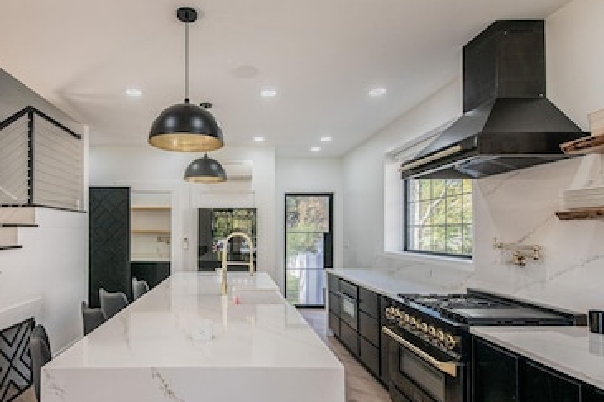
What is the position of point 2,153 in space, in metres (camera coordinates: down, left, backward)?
(-0.66, 4.07, -5.06)

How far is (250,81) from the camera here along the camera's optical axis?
3913 mm

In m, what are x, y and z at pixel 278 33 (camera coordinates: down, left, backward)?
(-1.14, 0.20, -3.05)

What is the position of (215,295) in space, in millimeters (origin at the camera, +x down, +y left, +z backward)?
(711, 657, -2954)

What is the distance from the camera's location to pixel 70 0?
7.95 feet

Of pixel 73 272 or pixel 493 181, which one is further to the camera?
pixel 73 272

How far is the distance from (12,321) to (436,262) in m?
3.91

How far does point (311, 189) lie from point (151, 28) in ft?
16.0

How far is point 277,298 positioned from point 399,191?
318 cm

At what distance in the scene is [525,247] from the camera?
3002 mm

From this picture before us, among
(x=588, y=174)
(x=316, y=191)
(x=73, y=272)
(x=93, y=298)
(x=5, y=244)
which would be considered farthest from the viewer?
(x=316, y=191)

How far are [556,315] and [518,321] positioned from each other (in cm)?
27

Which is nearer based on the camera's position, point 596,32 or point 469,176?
point 596,32

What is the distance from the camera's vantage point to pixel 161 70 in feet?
11.5

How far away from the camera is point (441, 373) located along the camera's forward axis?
269cm

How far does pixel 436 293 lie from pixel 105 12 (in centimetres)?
326

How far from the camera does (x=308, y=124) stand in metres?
5.44

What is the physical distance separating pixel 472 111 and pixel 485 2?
0.66 m

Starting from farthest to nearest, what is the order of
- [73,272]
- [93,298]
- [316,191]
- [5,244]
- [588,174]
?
1. [316,191]
2. [93,298]
3. [73,272]
4. [5,244]
5. [588,174]

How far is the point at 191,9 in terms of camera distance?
8.62ft

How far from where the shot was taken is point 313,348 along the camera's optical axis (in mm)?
1659

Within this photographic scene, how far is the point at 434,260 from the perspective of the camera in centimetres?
427

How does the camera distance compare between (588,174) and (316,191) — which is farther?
(316,191)
